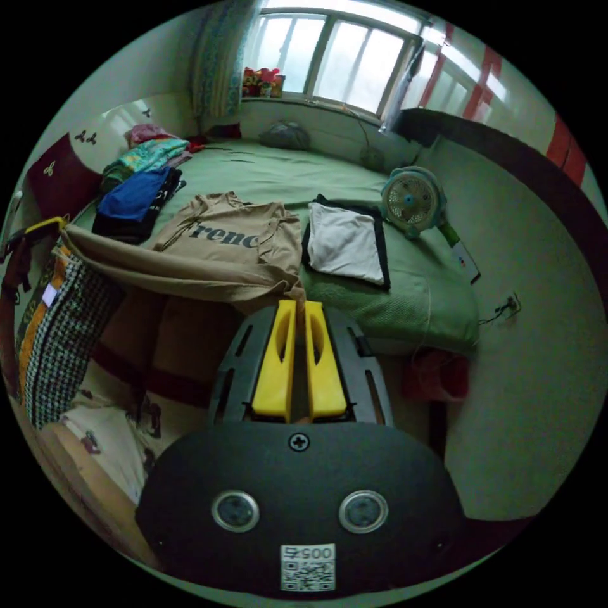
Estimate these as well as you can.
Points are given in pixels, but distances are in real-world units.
Pixel column 366, row 164 lies at a distance from pixel column 352, row 308 of about 155.2 centimeters.
Relative to the camera, pixel column 287, row 150 sits at a depth of 111.8 centimeters.
For pixel column 426, row 275 versus pixel column 366, row 164, the deeper object is pixel column 366, row 164.
Pixel column 387, row 301 appears at a camera distance of 50.0 centimeters.
The Euclidean distance from pixel column 239, row 192 to pixel column 409, row 209 measures 74.0 centimeters.
